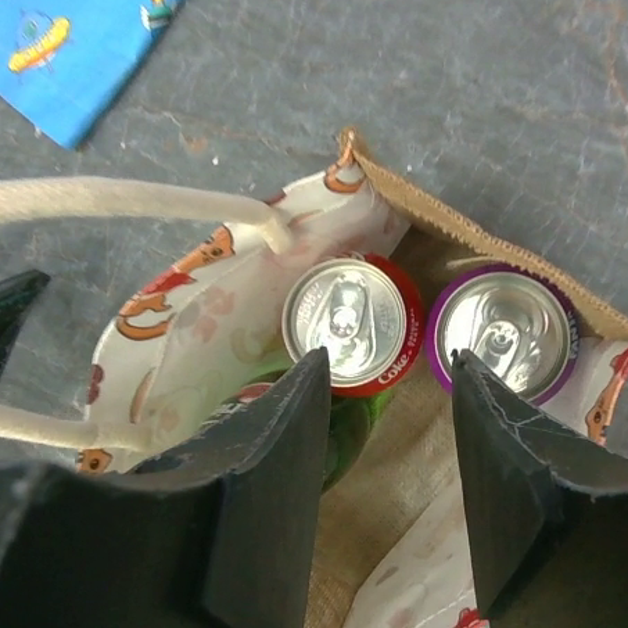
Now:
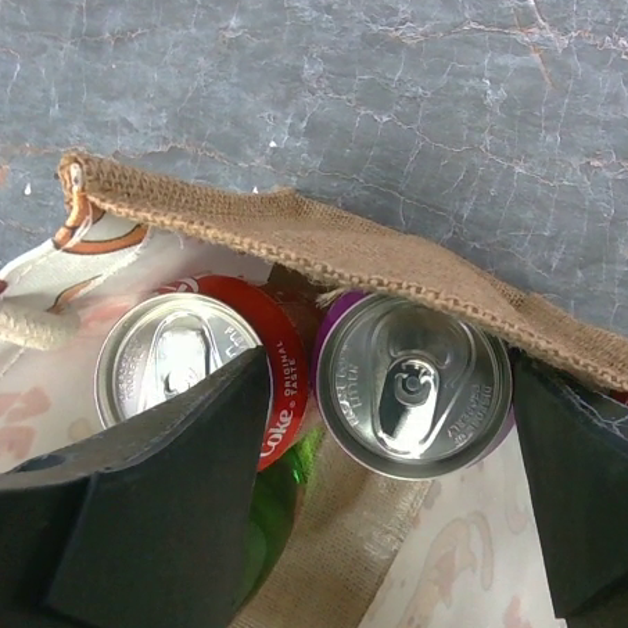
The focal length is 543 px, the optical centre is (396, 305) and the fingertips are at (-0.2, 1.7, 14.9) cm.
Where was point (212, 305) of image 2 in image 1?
[374, 273]
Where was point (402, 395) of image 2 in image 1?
[492, 346]
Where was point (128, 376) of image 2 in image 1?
[306, 307]
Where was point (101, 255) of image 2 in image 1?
[334, 194]
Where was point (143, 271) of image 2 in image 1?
[339, 218]
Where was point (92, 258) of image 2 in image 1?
[329, 194]
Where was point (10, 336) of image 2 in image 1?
[268, 233]
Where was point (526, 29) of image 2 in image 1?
[619, 127]
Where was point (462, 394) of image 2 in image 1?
[532, 352]
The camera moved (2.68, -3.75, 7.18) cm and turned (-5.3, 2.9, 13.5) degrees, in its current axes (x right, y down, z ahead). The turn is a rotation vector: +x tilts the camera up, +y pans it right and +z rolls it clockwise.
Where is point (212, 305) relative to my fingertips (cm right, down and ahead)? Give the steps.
Match in image 1: (374, 273)
Lens distortion: small
Without the rotation = (374, 273) rotated by (5.3, -2.9, -13.5) degrees = (333, 232)
Shift in x = 333 - 212 = 121 px
Pixels from centre = 333 - 396 = -63 px
Depth = (focal length * move right - pixels from centre * move ahead) / shift = (543 * 2.68 - (-63) * 7.18) / 121 = (1455.24 - (-452.34)) / 121 = 1907.58 / 121 = 15.8 cm
Right of the camera = (x - centre x) * depth / focal length = (212 - 396) * 15.8 / 543 = -5.4 cm
Down from the camera = (y - centre y) * depth / focal length = (305 - 305) * 15.8 / 543 = 0.0 cm
Offset = (right, down, depth) - fingertips = (-5.4, 0.0, 15.8) - (-0.2, 1.7, 14.9) = (-5.2, -1.7, 0.9) cm
Between the fingers? no
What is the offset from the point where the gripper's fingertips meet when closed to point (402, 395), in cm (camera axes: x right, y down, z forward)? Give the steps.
Match in image 1: (492, 346)
Lens distortion: small
Without the rotation = (492, 346) rotated by (5.3, -2.9, -13.5) degrees = (465, 276)
Shift in y = 276 - 395 = -119 px
Pixels from centre = 276 - 305 = -29 px
Depth = (focal length * move down - pixels from centre * move ahead) / shift = (543 * (-3.75) - (-29) * 7.18) / (-119) = (-2036.25 - (-208.22)) / (-119) = -1828.03 / (-119) = 15.4 cm
Right of the camera = (x - centre x) * depth / focal length = (402 - 396) * 15.4 / 543 = 0.2 cm
Down from the camera = (y - centre y) * depth / focal length = (395 - 305) * 15.4 / 543 = 2.6 cm
Offset = (right, down, depth) - fingertips = (0.2, 2.6, 15.4) - (-0.2, 1.7, 14.9) = (0.4, 0.9, 0.5) cm
Between the fingers? yes
